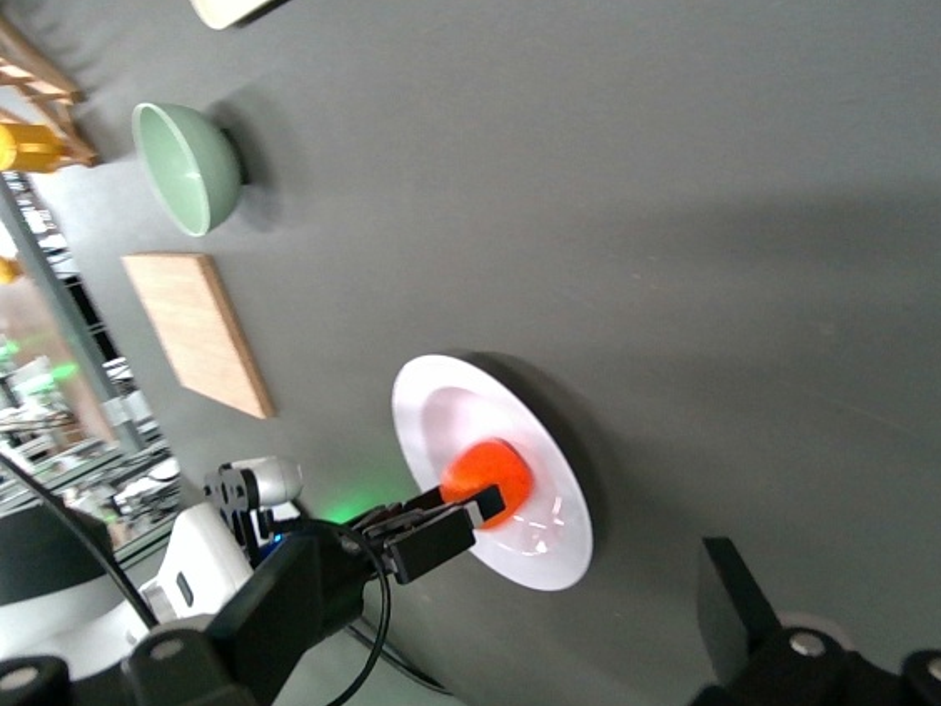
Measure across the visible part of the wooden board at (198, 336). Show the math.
True size ~ 23.7 cm
Edges: (165, 254), (227, 404)
Apparent size = sqrt((227 - 165)**2 + (404 - 254)**2) = 162 px
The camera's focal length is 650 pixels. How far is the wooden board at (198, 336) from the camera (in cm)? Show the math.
Depth = focal length * true size / apparent size = 650 * 23.7 / 162 = 95.1 cm
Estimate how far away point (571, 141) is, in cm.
36.6
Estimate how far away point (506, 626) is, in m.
0.683
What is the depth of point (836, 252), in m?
0.293
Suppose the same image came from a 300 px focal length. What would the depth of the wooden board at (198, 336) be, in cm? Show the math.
Depth = focal length * true size / apparent size = 300 * 23.7 / 162 = 43.9 cm
